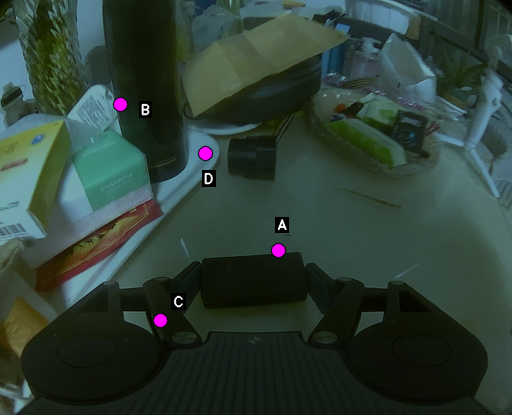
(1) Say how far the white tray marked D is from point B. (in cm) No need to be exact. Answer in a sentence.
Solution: Between the white tray marked D and point B, the distance is 11 centimetres.
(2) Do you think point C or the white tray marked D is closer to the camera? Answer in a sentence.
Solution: Depth-wise, of point C and the white tray marked D, the nearer is point C.
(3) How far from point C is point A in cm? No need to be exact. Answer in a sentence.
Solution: The actual distance between point A and point C is close to 13 centimetres.
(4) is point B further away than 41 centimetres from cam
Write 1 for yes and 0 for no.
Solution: 0
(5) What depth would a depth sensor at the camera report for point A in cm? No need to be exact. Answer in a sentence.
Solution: The estimated depth of point A from the camera is 19 centimetres.
